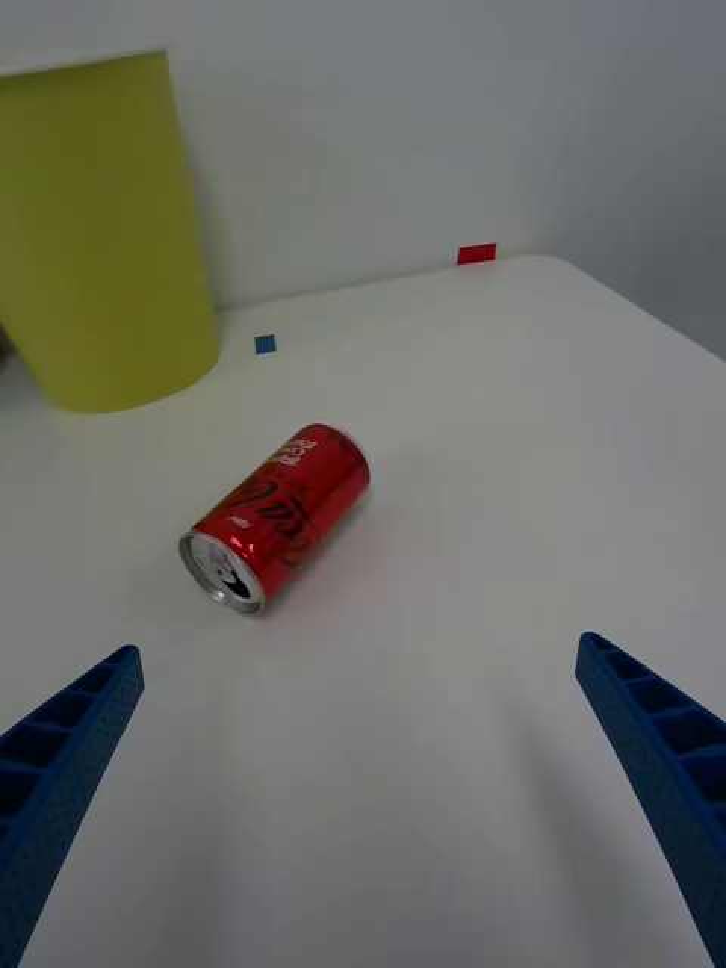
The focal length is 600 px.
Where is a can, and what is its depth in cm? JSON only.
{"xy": [277, 516], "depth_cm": 28.7}
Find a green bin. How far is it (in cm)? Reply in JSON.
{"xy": [99, 227], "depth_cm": 39.2}
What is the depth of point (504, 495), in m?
0.350
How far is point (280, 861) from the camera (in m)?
0.208
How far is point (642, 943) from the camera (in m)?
0.179
